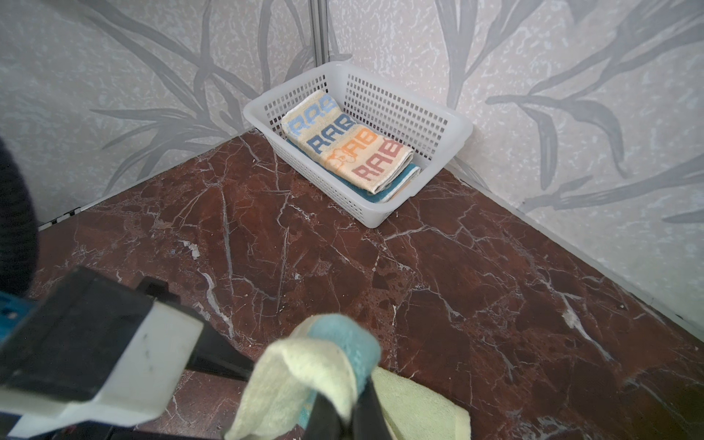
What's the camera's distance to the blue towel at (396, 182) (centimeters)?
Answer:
46.4 centimeters
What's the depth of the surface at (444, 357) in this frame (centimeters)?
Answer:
32.4 centimeters
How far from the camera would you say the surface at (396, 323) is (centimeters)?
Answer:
34.8 centimeters
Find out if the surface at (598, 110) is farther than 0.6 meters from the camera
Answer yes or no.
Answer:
no
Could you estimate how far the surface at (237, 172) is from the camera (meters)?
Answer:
0.521 meters
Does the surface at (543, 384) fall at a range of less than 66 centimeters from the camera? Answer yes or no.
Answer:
yes
